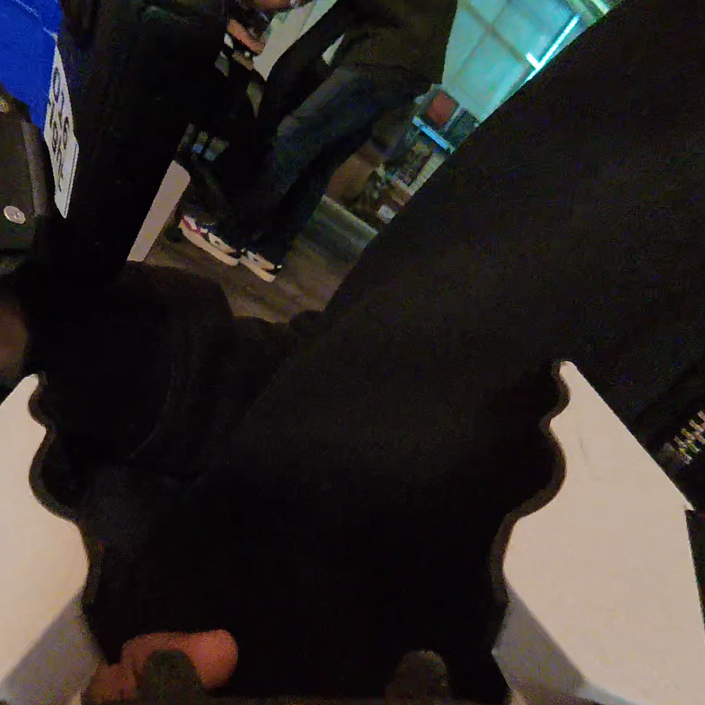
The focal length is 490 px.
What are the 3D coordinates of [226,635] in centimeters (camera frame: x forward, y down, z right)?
(14.4, 9.0, -4.0)

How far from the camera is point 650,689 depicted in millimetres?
58

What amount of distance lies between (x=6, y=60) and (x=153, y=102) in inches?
11.91

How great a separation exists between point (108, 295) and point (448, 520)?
15.8cm

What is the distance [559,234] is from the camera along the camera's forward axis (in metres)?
0.177

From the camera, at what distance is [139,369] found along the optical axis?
0.210 m

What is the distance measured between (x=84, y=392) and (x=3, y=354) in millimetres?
33

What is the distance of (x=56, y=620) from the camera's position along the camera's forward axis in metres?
0.058

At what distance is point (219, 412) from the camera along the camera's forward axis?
24.3 centimetres

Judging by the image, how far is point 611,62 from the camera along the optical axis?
0.202m

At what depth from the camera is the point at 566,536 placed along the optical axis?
7.8 cm

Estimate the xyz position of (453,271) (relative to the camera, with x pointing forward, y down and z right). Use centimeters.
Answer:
(19.5, -2.8, 3.7)

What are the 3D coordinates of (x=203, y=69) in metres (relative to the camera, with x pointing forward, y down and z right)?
(0.117, -0.063, -0.035)

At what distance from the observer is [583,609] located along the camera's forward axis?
67 mm

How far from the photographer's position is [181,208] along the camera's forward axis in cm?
222.7
